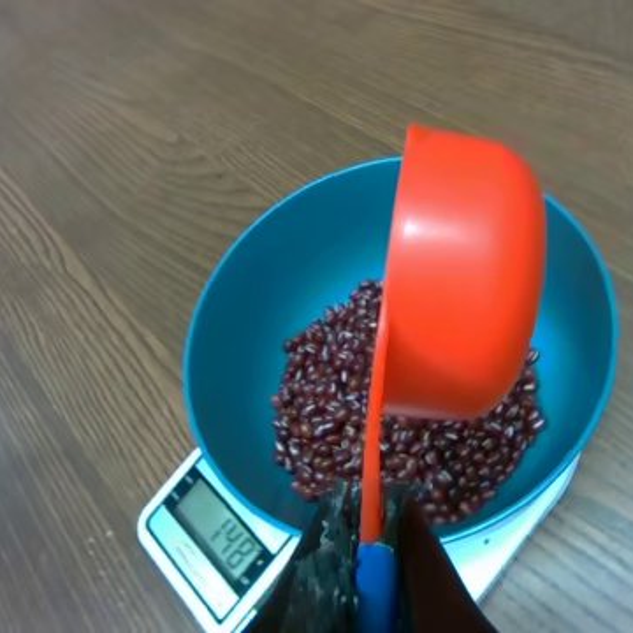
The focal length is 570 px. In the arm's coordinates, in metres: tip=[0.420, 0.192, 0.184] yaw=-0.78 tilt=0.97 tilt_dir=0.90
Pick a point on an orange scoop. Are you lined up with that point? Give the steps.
Orange scoop: pixel (465, 292)
Where the gripper would land if lowered vertically: (456, 604)
Error right in the picture ~ 0.016 m
Error up in the picture ~ 0.031 m
Picture right, in the arm's axes = (cos(yaw), sin(yaw)) = (cos(-0.78), sin(-0.78)) = (0.711, -0.703)
Picture up, in the arm's axes = (-sin(yaw), cos(yaw)) = (0.703, 0.711)
Move = error right * picture right + error up * picture up = 0.016 * (0.711, -0.703) + 0.031 * (0.703, 0.711) = (0.033, 0.011) m
Target = tip + move = (0.420, 0.192) + (0.033, 0.011) = (0.453, 0.203) m
Length of the move = sqrt(0.033**2 + 0.011**2) = 0.035 m
Lined up (within 0.02 m)? 0.035 >= 0.02, so no
